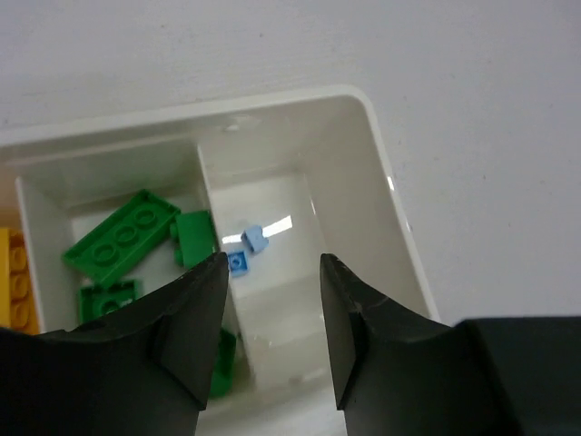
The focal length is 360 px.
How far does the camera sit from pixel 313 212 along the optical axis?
0.26 m

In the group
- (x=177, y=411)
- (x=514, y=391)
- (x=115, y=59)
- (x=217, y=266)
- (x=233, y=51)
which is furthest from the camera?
(x=233, y=51)

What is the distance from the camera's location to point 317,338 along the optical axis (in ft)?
0.81

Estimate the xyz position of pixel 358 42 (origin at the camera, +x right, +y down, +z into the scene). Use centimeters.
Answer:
(5.7, -15.6, 30.5)

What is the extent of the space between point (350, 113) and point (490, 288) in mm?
197

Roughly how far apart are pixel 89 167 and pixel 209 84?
4.90 inches

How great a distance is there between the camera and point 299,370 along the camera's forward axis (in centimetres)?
18.4

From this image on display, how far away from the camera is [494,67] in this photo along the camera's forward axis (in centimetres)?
33.3

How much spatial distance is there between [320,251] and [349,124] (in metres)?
0.10

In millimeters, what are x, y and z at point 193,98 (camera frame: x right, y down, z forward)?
(-74, -93, 264)

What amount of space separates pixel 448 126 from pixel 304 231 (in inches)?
6.47

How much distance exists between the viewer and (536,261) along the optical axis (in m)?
0.30

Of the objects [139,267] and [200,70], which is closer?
[139,267]

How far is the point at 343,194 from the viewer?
219mm

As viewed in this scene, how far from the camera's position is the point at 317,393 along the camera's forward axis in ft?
0.51

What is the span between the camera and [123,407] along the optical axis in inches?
2.43

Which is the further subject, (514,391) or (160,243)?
(160,243)

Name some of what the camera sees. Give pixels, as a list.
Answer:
- yellow brick [7, 282]
